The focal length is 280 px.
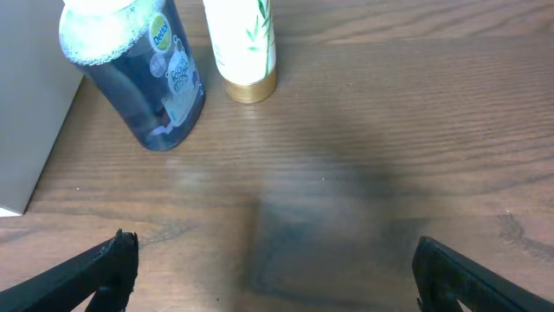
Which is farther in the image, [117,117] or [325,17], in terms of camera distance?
[325,17]

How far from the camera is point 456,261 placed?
74 mm

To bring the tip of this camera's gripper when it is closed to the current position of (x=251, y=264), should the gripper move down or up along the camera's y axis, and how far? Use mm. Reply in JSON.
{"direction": "down", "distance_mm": 34}

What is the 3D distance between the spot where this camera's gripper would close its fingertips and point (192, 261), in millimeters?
105

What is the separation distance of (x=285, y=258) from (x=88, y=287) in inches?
4.83

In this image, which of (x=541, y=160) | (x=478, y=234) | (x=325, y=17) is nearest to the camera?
(x=478, y=234)

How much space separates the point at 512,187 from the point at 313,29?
0.22 meters

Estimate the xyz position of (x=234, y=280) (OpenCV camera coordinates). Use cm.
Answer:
(-2.5, 7.7, 17.3)

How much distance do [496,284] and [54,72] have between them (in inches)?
12.23

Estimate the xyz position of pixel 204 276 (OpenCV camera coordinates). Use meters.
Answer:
(-0.044, 0.076, 0.175)

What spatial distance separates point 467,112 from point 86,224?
11.89 inches

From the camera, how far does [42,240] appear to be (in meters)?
0.19

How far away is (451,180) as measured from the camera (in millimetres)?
198

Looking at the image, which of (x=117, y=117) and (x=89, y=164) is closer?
(x=89, y=164)

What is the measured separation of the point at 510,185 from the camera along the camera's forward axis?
194 mm

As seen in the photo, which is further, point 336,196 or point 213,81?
point 213,81

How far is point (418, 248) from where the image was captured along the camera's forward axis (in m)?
0.09

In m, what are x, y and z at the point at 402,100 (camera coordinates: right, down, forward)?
(0.108, -0.045, 0.236)

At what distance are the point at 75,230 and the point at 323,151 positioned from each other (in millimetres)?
185

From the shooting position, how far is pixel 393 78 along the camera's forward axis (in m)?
0.25

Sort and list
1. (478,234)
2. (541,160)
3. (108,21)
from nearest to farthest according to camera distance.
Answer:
(108,21)
(478,234)
(541,160)

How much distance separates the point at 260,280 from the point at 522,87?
267 mm

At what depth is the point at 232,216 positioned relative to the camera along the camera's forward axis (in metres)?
0.19

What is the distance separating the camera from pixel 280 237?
185 millimetres

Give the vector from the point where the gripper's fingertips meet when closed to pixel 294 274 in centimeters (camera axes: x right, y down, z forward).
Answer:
(1.3, 3.9, 7.8)

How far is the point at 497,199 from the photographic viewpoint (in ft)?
0.62

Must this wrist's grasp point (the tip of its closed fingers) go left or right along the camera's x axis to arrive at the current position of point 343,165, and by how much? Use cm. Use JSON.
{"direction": "right", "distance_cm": 5.1}
